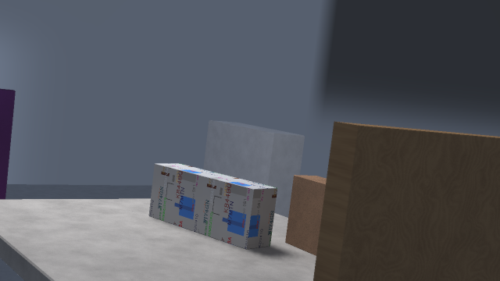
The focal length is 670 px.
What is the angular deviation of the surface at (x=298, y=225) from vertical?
~0 degrees.

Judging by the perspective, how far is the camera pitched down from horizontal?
~5 degrees.

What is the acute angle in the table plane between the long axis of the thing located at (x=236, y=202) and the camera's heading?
~48 degrees.

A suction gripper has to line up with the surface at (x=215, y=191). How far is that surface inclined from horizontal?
~90 degrees.

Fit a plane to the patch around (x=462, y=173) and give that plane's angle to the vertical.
~0 degrees.

